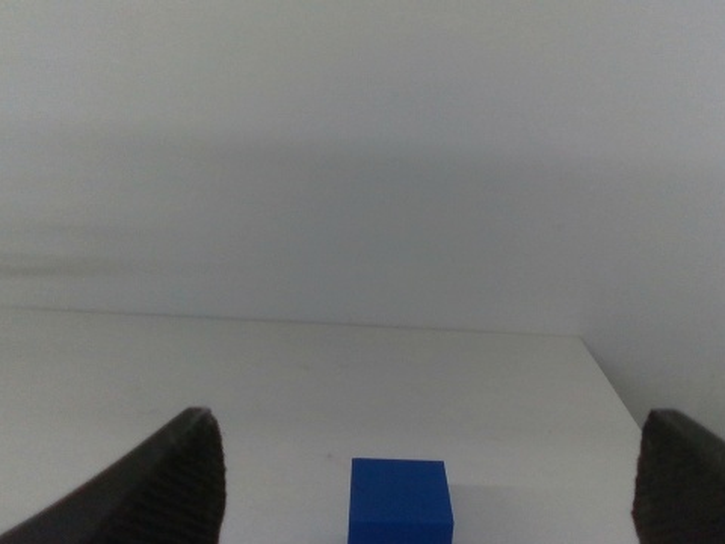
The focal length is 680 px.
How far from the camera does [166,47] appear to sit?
0.598 metres

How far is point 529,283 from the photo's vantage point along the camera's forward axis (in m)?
0.662

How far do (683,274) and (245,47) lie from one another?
0.462m

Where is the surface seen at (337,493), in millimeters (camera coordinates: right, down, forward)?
(-15, 136, 422)

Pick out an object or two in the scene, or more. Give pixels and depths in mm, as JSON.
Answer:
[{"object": "blue cube", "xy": [399, 500], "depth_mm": 338}]

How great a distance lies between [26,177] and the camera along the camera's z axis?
637 millimetres

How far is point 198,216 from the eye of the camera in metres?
0.647

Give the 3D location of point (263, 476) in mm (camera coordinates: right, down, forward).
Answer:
(-62, 128, 433)

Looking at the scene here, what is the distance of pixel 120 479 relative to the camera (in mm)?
91

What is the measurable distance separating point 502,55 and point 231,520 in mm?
432

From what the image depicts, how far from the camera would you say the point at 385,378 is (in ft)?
1.870

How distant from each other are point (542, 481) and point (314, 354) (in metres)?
0.239

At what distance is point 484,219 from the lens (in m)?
0.642

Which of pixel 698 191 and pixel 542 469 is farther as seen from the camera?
pixel 698 191

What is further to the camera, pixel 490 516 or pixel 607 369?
pixel 607 369

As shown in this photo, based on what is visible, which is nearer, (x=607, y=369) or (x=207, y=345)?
(x=207, y=345)

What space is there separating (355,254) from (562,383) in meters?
0.224

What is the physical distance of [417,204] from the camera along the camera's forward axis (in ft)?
2.096
